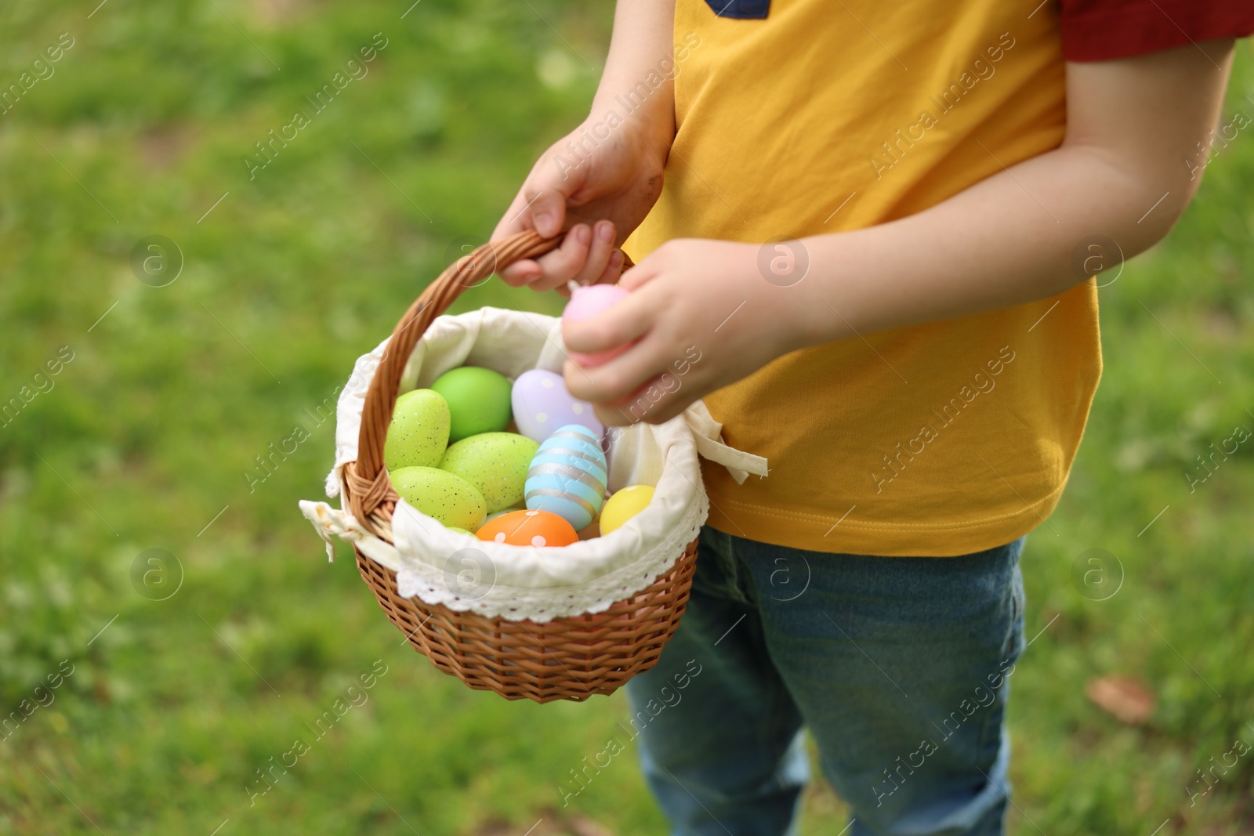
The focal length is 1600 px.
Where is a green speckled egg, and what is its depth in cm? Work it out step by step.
Pixel: (493, 465)
Edges: (445, 453), (526, 475)
Size in the image = √((526 - 445)² + (475 - 453)²) = 84 px
Physical size ≈ 5.0 cm
Depth = focal length × physical size / size in the image = 1600 × 5.0 / 84 = 95.2 cm
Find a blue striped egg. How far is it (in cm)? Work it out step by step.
Pixel: (568, 476)
Edges: (563, 518), (574, 424)
Size in the image = √((574 - 563)² + (518 - 424)²) = 95 px
Physical size ≈ 5.4 cm
Depth = focal length × physical size / size in the image = 1600 × 5.4 / 95 = 90.9 cm
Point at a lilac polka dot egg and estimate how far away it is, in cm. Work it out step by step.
Pixel: (549, 407)
Edges: (513, 390), (605, 430)
Size in the image = √((605 - 513)² + (430 - 390)²) = 100 px
Physical size ≈ 6.0 cm
Depth = focal length × physical size / size in the image = 1600 × 6.0 / 100 = 96.0 cm
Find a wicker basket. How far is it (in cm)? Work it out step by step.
Pixel: (476, 635)
Edges: (396, 326), (574, 698)
Size in the image = √((574 - 396)² + (698 - 326)²) = 412 px
Physical size ≈ 21.3 cm
Depth = focal length × physical size / size in the image = 1600 × 21.3 / 412 = 82.7 cm
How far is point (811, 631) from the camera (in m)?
0.904
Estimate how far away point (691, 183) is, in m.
0.860
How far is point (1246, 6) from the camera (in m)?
0.705
